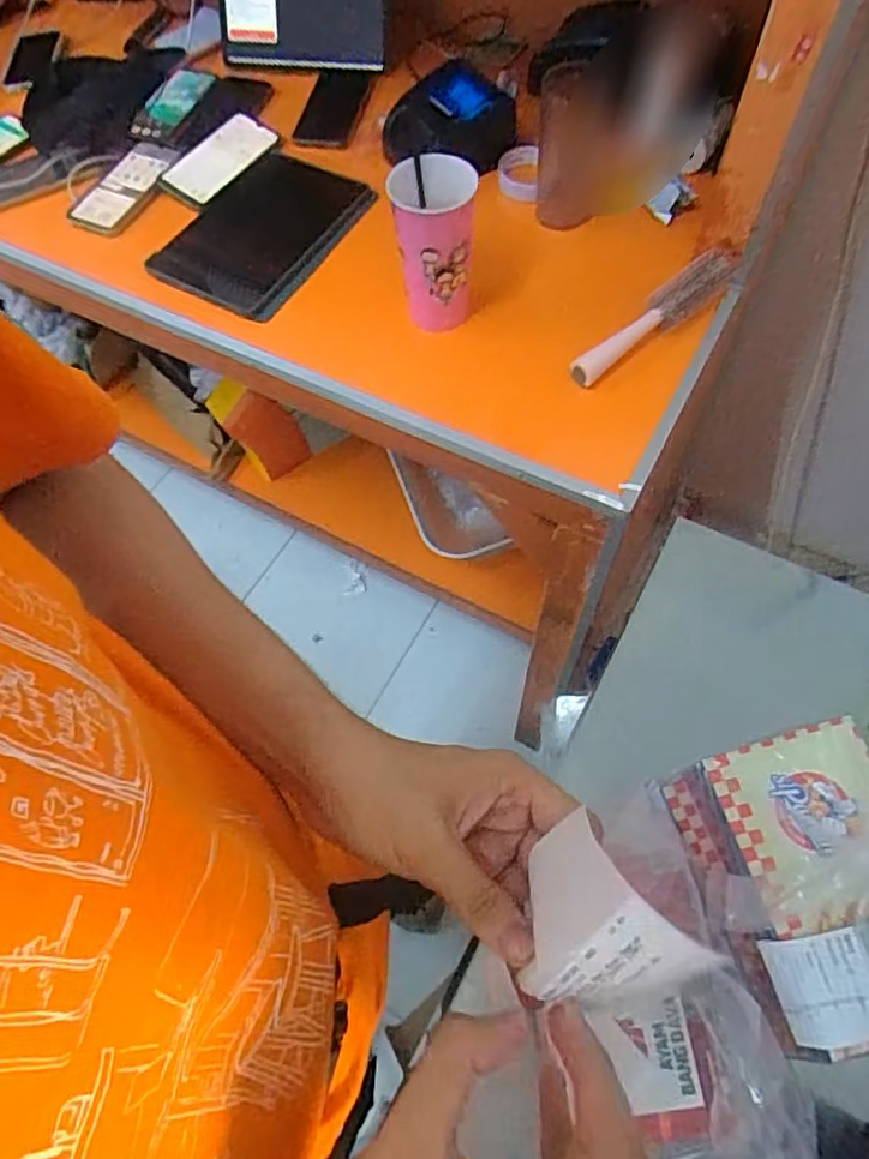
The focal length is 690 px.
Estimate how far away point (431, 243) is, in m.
0.679
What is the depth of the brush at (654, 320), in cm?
74.7
